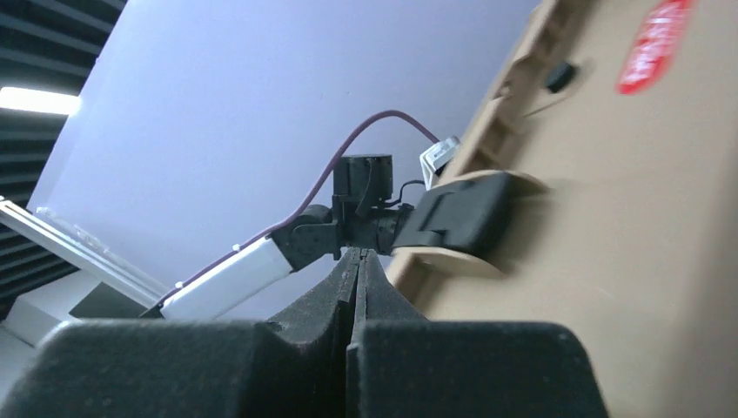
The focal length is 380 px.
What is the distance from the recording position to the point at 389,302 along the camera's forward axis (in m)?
0.088

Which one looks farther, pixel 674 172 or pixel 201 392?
pixel 674 172

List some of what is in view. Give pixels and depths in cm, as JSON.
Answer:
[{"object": "box", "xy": [609, 261], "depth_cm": 14.8}]

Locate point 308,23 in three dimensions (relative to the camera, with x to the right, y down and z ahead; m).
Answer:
(-0.122, -0.333, 0.683)

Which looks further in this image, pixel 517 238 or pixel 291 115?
pixel 291 115

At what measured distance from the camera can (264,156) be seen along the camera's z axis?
747 mm

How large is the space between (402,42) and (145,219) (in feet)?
2.094

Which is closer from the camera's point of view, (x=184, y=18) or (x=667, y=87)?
(x=667, y=87)

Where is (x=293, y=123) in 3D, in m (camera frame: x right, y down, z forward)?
(-0.158, -0.162, 0.728)

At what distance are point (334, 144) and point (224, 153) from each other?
223 mm

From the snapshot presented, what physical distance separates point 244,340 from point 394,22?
2.387 ft

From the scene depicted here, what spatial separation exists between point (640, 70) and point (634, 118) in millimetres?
38

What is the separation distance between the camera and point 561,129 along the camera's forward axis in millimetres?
229

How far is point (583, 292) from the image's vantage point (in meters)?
0.149

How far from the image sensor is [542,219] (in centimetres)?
19.6

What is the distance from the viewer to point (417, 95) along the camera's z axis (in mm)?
700

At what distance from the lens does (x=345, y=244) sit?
459 mm

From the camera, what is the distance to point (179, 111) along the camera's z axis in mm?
737
